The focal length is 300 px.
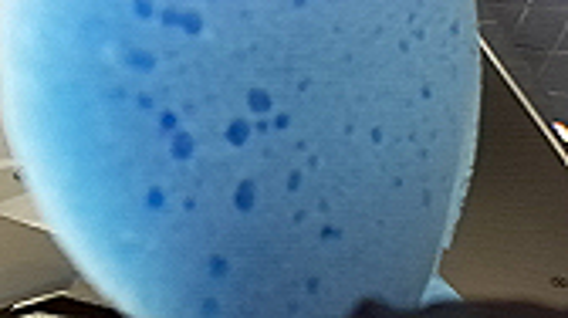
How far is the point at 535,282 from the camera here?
227mm

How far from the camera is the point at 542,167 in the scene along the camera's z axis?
0.665ft

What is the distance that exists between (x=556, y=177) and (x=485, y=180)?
41 millimetres

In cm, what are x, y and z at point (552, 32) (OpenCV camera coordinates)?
(36.9, -17.3, 39.0)

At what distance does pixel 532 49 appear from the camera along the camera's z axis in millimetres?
404

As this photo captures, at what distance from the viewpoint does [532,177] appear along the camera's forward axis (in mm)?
206

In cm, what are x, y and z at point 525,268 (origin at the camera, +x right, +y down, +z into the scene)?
(19.4, 8.3, 22.7)

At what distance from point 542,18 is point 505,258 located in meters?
0.355

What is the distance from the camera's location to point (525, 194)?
0.692 feet

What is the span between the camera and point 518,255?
0.741 ft

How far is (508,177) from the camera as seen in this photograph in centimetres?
21.1

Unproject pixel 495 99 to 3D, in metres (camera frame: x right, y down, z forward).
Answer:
(0.151, -0.042, 0.201)

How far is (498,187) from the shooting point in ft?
0.708

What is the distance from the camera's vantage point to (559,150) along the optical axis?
20.1 centimetres
